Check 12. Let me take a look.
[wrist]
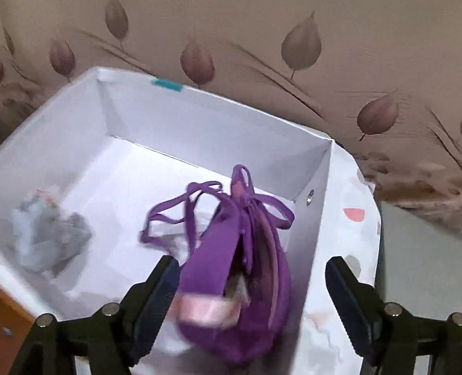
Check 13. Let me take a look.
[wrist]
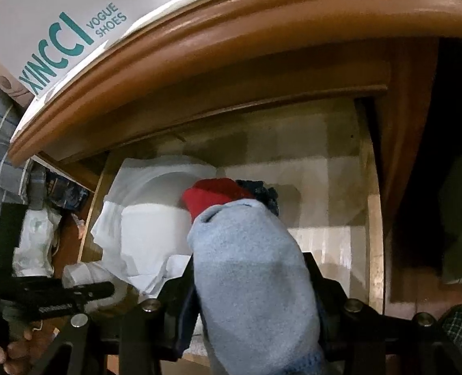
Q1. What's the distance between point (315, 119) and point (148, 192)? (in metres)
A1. 0.226 m.

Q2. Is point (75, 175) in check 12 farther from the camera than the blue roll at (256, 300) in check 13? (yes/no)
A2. Yes.

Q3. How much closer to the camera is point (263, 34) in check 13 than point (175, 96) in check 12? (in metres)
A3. 0.175 m.

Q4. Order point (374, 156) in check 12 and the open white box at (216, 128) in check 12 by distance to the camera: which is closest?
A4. The open white box at (216, 128) in check 12.

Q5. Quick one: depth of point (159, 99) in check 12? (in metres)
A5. 0.263 m.

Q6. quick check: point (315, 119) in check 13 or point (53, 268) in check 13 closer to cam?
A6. Point (315, 119) in check 13.

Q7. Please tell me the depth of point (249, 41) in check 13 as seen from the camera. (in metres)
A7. 0.083 m.

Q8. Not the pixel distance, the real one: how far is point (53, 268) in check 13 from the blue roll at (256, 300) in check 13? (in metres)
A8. 1.252 m.

